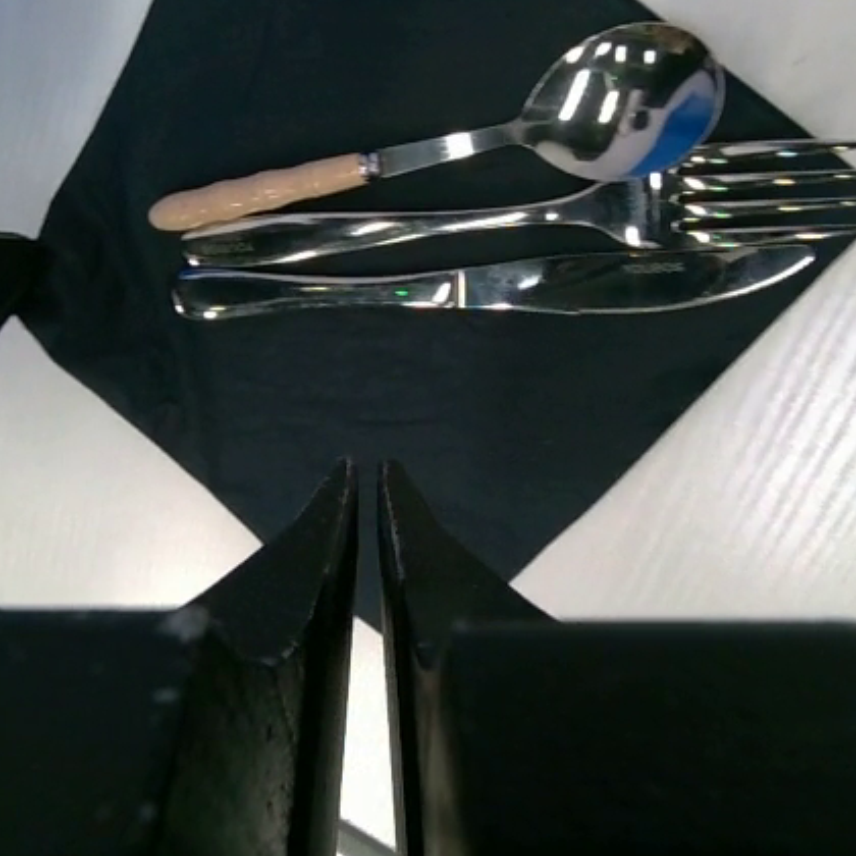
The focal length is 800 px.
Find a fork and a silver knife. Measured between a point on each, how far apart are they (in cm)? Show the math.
Fork: at (675, 208), depth ≈ 20.7 cm
Silver knife: at (604, 280), depth ≈ 22.0 cm
Difference in the image plane ≈ 2.3 cm
Depth difference = 22.0 - 20.7 = 1.3 cm
Straight-line distance = √(difference in the image plane² + depth difference²) = √(2.3² + 1.3²) = 2.6 cm
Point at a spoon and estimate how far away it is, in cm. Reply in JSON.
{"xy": [626, 104], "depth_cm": 18.9}
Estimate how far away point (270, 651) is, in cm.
6.5
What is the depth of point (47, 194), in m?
0.274
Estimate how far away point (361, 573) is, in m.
0.268
